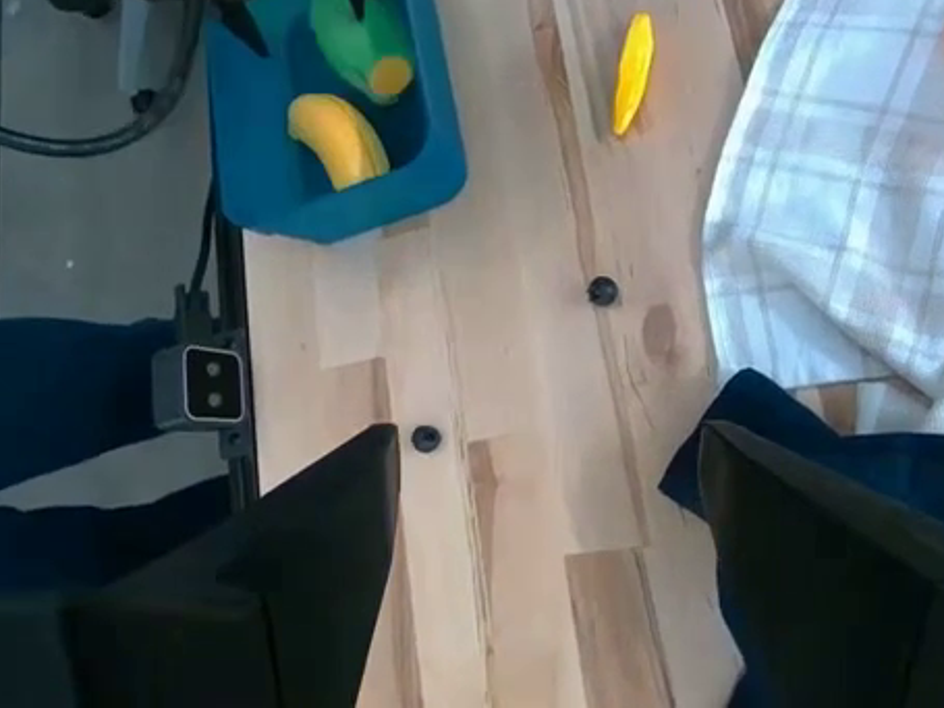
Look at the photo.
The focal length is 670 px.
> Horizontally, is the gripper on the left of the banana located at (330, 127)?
No
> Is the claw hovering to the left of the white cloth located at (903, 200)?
Yes
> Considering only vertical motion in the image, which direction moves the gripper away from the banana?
down
